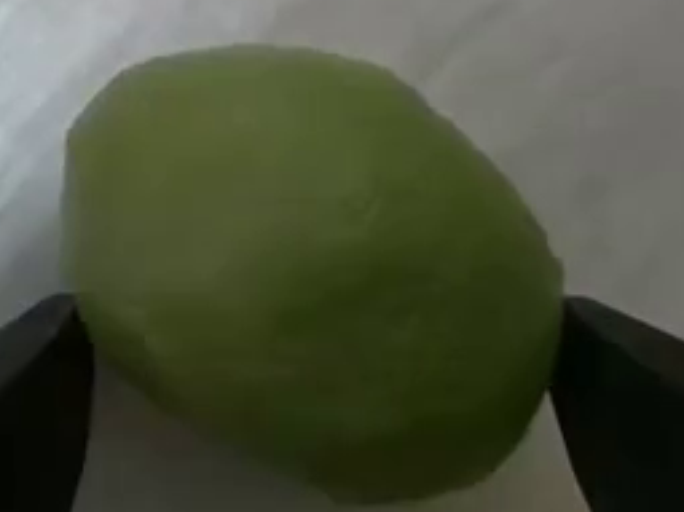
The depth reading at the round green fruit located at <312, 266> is 8.3 centimeters.
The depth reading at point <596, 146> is 14.1 centimeters.
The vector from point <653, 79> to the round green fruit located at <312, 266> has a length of 8.7 centimeters.
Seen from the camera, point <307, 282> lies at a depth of 8.3 centimeters.
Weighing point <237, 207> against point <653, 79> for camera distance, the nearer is point <237, 207>.
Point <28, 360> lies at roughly 8.3 centimeters from the camera.
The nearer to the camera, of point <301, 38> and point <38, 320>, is point <38, 320>.
